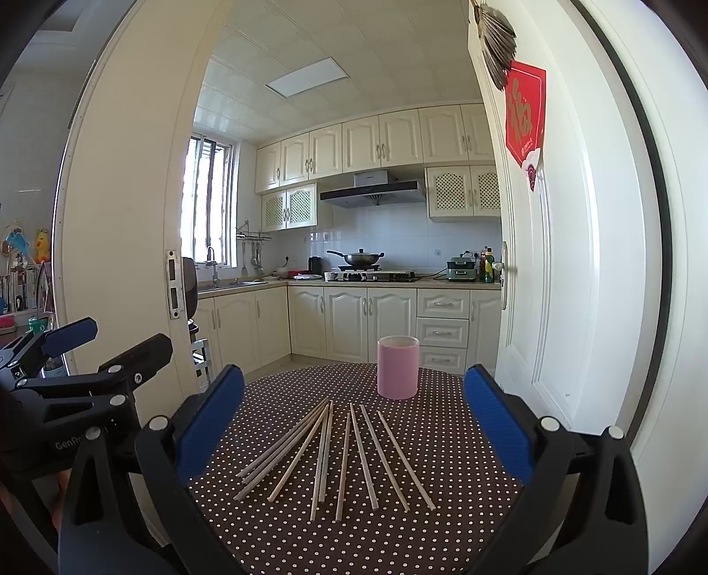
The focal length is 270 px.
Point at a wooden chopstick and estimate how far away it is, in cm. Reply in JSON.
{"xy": [362, 456], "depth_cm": 32.4}
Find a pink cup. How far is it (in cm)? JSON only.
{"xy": [399, 352], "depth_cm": 48.1}
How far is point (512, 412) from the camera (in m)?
0.072
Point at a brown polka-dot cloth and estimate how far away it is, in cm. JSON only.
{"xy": [433, 426], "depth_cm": 39.8}
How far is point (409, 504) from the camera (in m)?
0.231
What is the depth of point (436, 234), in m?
2.396
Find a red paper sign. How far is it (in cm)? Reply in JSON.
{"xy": [525, 88], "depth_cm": 43.1}
